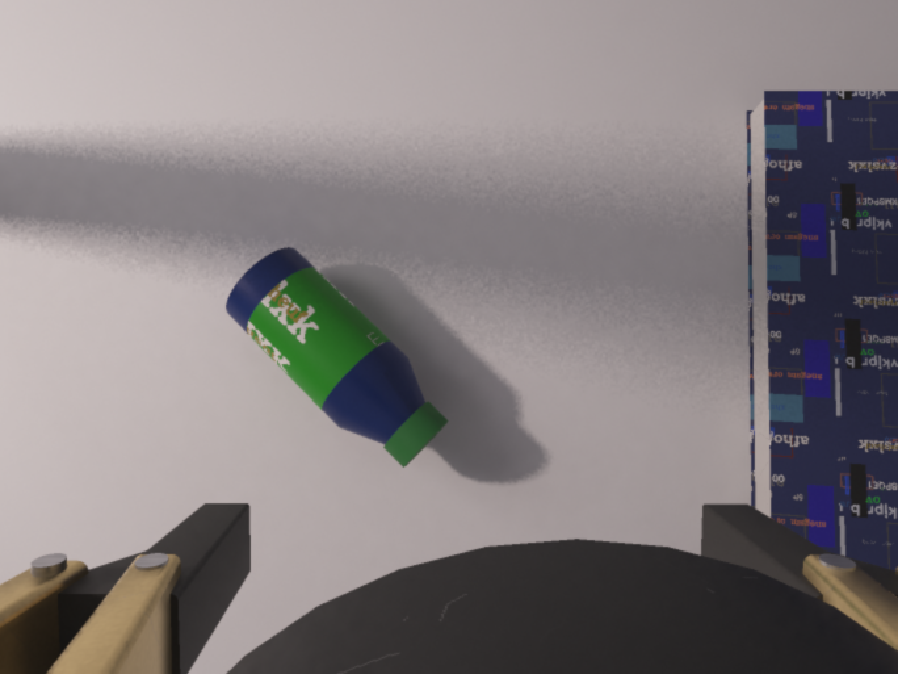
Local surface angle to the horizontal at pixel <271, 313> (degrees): 13 deg
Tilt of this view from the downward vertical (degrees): 8 deg
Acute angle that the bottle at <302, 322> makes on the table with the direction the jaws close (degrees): 44 deg
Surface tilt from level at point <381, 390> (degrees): 28 deg
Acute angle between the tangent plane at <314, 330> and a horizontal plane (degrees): 9 deg
